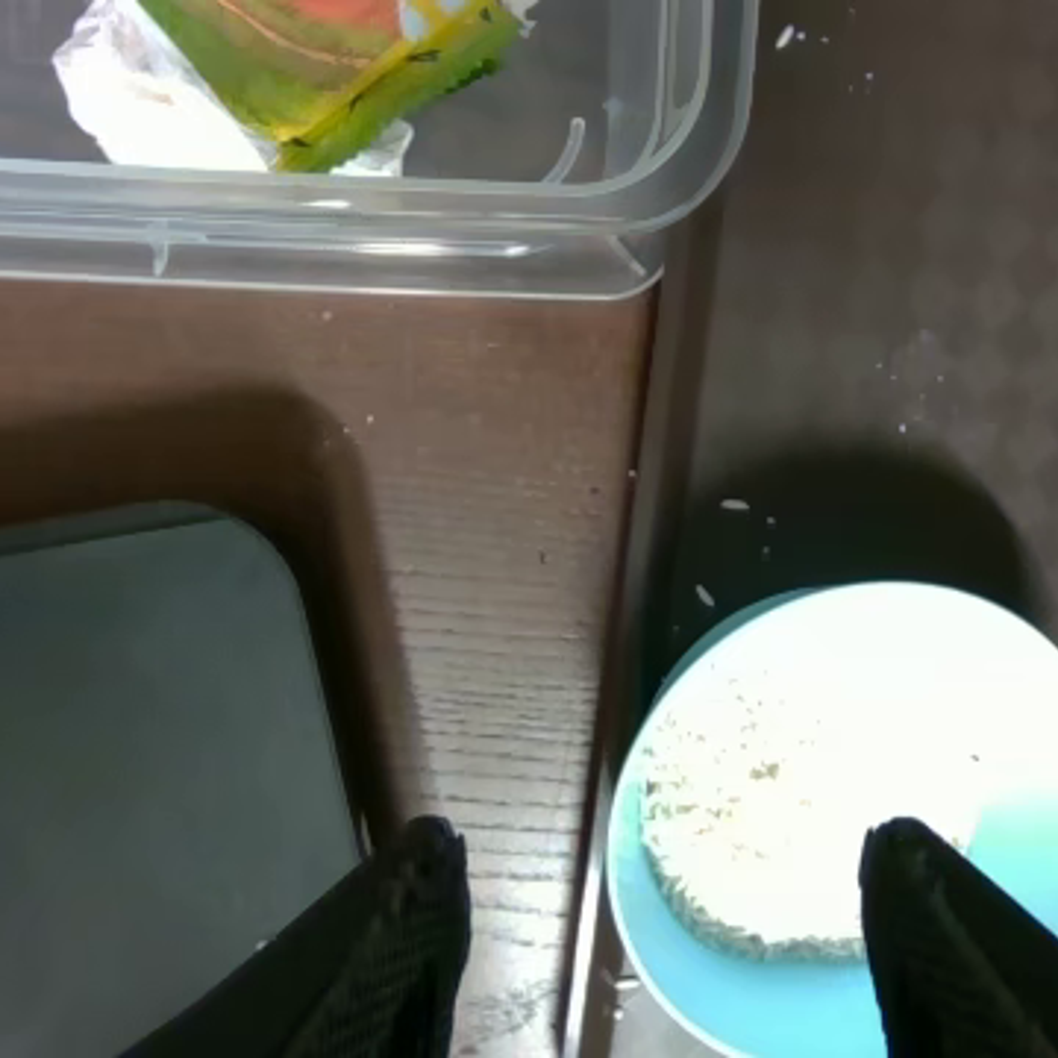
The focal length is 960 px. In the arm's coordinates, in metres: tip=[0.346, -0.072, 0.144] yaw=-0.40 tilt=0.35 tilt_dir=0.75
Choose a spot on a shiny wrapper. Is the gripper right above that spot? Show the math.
Shiny wrapper: pixel (315, 54)
Going straight down, the gripper lands at: (568, 585)
Offset right in the picture ≈ -0.048 m
Offset up in the picture ≈ 0.110 m
Picture right, in the arm's axes = (cos(yaw), sin(yaw)) = (cos(-0.40), sin(-0.40)) = (0.921, -0.389)
Picture up, in the arm's axes = (-sin(yaw), cos(yaw)) = (0.389, 0.921)
Move = offset right × picture right + offset up × picture up = -0.048 × (0.921, -0.389) + 0.110 × (0.389, 0.921) = (-0.001, 0.120) m
Target = tip + move = (0.346, -0.072) + (-0.001, 0.120) = (0.345, 0.048) m
Length of the move = √((-0.001)² + 0.120²) = 0.120 m
Lined up (within 0.02 m)? 0.120 ≥ 0.02, so no
